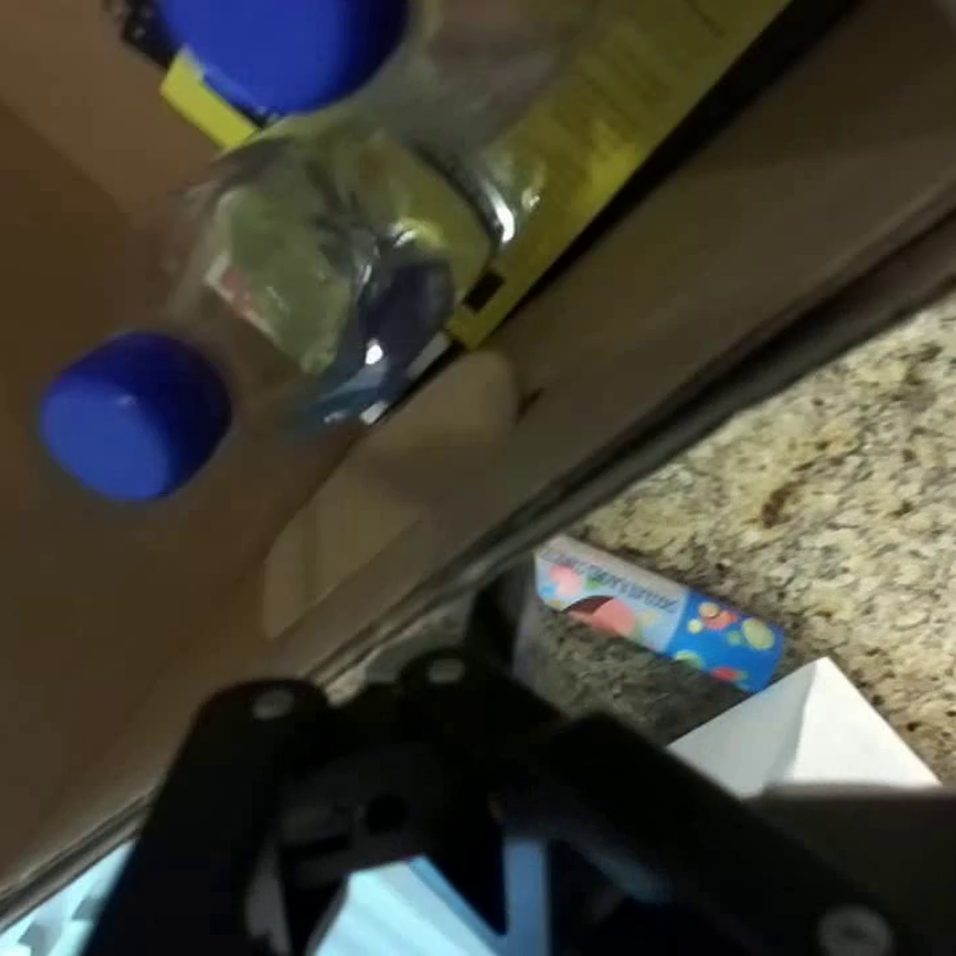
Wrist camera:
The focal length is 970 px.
* **depth of the blue cap at pixel [138, 400]:** 17.9 cm
* **the blue cap at pixel [138, 400] real width:** 3.3 cm
